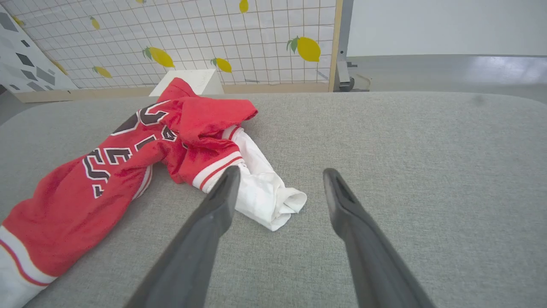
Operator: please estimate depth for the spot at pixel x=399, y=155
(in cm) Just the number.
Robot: 23.9
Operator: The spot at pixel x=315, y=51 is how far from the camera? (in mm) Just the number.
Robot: 740
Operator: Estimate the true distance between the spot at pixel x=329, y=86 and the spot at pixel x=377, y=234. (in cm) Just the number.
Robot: 83.8
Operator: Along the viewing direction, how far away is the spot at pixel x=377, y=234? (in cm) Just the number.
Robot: 7.2
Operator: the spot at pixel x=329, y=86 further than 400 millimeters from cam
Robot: yes
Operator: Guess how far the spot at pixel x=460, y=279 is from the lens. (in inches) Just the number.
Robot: 6.3
